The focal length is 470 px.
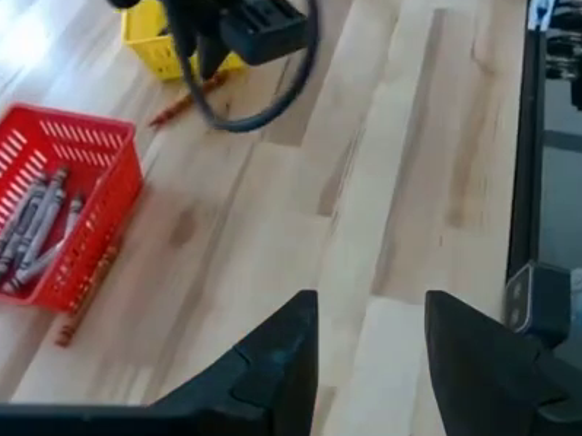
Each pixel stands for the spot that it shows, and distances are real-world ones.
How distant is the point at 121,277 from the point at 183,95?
0.629 feet

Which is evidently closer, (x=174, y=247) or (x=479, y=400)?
(x=479, y=400)

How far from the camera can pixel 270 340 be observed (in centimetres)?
7.7

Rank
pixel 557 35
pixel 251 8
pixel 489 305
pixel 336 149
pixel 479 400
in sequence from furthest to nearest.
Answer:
pixel 557 35 > pixel 336 149 > pixel 489 305 > pixel 251 8 > pixel 479 400

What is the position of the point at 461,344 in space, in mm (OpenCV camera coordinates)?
(29, 22, 78)

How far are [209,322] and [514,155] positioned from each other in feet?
0.935

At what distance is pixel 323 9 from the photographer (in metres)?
0.517

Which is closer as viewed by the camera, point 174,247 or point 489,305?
point 489,305

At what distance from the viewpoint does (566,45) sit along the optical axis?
58.8cm

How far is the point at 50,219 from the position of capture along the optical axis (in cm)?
39.8

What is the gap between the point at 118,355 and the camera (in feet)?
1.118

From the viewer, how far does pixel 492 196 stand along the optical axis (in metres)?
0.373

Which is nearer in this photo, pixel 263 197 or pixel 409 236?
pixel 409 236

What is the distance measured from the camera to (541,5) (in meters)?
0.459

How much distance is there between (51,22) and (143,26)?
0.141m

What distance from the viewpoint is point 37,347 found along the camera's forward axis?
1.151 ft

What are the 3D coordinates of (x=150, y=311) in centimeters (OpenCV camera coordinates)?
(-10.2, 6.9, 35.5)

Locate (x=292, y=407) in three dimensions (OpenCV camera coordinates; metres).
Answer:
(0.000, 0.029, 0.070)

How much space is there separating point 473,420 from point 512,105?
410 millimetres

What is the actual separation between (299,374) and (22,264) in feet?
1.197

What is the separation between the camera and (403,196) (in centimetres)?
38.2

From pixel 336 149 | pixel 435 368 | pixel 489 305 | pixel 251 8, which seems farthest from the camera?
pixel 336 149

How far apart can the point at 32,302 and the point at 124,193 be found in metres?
0.114
